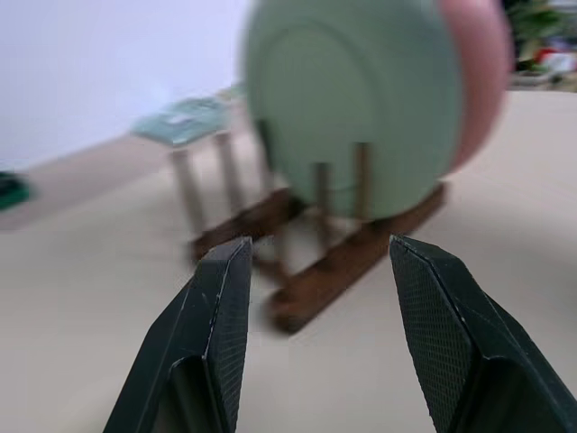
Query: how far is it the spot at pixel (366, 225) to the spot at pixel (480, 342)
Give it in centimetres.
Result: 21.3 cm
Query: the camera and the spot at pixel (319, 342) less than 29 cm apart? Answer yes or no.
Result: yes
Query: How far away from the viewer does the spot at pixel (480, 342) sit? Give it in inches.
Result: 2.4 in
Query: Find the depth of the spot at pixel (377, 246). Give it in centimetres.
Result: 26.5 cm
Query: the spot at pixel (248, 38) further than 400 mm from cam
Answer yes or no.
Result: no
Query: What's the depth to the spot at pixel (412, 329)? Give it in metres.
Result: 0.089 m
